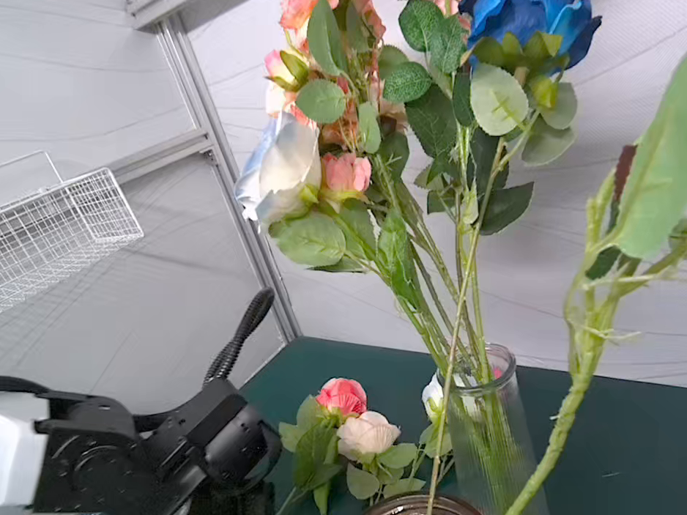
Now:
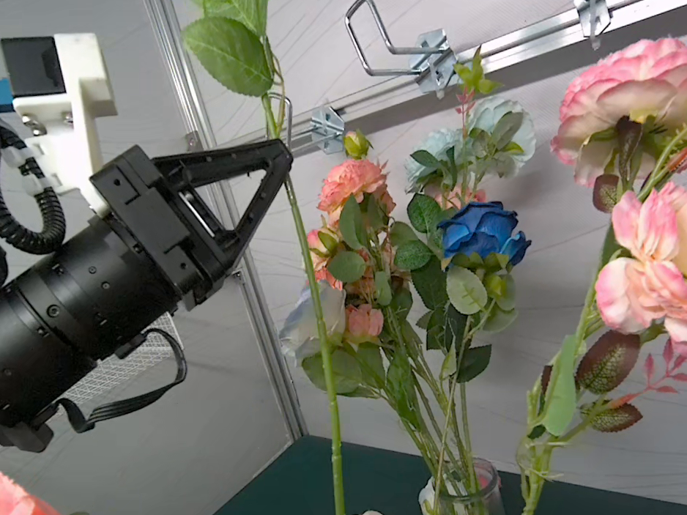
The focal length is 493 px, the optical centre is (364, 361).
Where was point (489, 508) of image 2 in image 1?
[504, 401]
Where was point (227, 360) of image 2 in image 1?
[205, 255]
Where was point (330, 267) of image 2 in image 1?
[299, 100]
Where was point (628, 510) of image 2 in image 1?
[659, 402]
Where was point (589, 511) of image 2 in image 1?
[614, 404]
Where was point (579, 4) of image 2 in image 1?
out of view
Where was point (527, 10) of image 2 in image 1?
out of view
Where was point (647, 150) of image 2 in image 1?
out of view
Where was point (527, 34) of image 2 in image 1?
out of view
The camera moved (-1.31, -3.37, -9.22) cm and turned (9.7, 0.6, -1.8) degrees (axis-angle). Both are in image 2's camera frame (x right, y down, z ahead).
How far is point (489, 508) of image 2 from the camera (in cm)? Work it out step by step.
Same point in image 1: (504, 401)
Lens distortion: small, but non-square pixels can throw off triangulation
Estimated depth: about 51.8 cm
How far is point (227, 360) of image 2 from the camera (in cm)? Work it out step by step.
Same point in image 1: (205, 255)
Lens distortion: small, but non-square pixels can throw off triangulation
Estimated depth: about 100.3 cm
